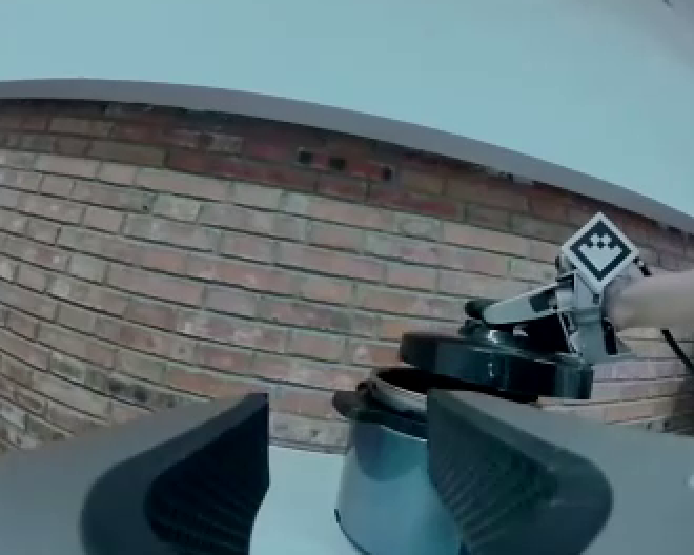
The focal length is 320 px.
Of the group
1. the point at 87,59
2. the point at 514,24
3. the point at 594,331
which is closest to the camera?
the point at 594,331

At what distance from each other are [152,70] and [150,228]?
34.6cm

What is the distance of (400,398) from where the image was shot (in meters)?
0.319

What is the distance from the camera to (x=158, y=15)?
53.8cm

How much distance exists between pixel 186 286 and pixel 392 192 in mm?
497

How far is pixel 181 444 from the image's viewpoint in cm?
7.9

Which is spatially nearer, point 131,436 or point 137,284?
point 131,436

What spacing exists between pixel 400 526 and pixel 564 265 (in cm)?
33.4

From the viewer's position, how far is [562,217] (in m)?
0.735

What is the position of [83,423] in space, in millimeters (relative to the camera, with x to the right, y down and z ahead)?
(-593, 349, 579)

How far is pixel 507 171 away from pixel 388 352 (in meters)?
0.503

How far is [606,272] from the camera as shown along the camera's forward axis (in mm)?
278

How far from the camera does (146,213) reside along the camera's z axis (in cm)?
63.7

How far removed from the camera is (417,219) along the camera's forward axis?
695mm

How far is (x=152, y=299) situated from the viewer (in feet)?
2.044

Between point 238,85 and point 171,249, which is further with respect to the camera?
point 171,249

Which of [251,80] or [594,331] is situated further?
[251,80]

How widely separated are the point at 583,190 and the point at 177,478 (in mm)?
920

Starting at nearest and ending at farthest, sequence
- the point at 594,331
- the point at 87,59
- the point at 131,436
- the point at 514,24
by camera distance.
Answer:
1. the point at 131,436
2. the point at 594,331
3. the point at 87,59
4. the point at 514,24

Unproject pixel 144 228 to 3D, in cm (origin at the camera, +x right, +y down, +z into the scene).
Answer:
(-45.4, -10.1, 63.4)

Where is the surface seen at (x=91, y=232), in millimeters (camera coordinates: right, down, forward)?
(-597, -90, 620)

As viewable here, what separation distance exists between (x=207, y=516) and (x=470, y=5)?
3.385 ft

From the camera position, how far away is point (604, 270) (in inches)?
11.01
